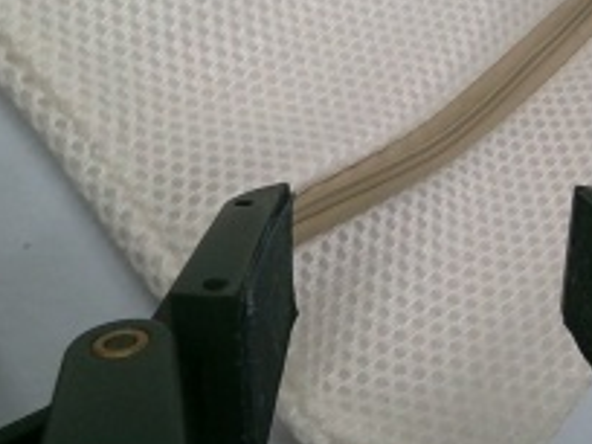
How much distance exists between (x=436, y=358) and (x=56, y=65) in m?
0.117

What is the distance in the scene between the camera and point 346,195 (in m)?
0.158

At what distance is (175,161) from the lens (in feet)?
0.505

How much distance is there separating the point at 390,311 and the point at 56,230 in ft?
0.260

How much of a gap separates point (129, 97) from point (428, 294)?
0.290 ft

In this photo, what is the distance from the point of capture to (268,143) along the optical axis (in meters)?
0.162

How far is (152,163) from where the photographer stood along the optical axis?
155mm

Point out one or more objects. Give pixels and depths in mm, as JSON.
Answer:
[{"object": "zip", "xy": [509, 82], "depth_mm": 178}]

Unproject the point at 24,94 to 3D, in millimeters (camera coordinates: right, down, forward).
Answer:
(-63, -30, 157)

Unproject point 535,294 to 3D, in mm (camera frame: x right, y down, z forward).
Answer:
(63, 19, 160)

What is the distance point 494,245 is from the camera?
162mm

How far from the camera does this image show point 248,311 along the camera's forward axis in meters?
0.075

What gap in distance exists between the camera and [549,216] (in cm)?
16.7

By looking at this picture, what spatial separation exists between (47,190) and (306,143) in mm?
62

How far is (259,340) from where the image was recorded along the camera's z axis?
8.0cm
